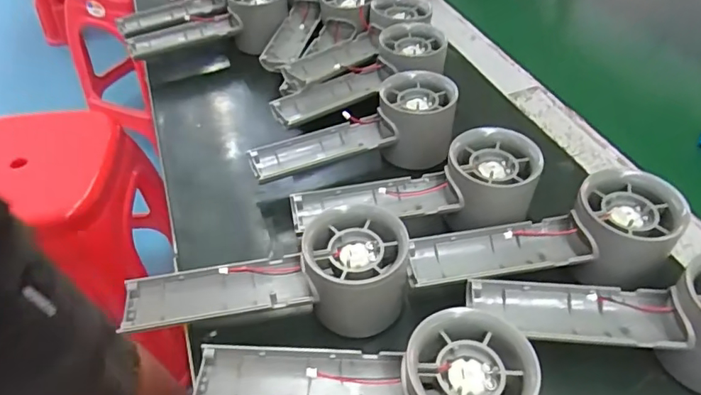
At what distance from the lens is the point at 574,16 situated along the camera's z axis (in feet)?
4.588

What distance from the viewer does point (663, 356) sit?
27.8 cm

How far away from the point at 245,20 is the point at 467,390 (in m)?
0.398

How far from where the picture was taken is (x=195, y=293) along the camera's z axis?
0.301m

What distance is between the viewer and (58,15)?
1.598 m

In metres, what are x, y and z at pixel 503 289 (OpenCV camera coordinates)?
(0.086, 0.052, 0.294)

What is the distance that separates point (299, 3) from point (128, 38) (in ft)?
0.545

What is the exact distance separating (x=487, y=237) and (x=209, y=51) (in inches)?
13.36

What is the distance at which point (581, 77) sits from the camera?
153.9 centimetres

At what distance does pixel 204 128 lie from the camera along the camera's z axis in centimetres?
44.0

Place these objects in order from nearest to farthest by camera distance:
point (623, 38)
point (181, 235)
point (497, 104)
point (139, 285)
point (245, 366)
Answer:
1. point (245, 366)
2. point (139, 285)
3. point (181, 235)
4. point (497, 104)
5. point (623, 38)

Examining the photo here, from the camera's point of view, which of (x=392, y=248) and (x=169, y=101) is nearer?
(x=392, y=248)

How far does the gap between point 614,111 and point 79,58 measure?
4.882 ft

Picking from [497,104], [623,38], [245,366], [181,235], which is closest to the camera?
[245,366]

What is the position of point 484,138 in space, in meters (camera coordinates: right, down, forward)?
(0.089, -0.039, 0.346)

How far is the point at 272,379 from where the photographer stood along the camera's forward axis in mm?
263

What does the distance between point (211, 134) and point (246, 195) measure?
7.9cm

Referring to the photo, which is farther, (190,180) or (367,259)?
(190,180)

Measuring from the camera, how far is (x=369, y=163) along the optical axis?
0.407 metres

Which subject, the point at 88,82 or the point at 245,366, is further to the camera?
the point at 88,82

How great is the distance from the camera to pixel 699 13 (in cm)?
115.1

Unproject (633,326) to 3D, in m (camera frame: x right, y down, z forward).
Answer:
(0.150, 0.068, 0.277)

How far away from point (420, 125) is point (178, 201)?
0.184 meters
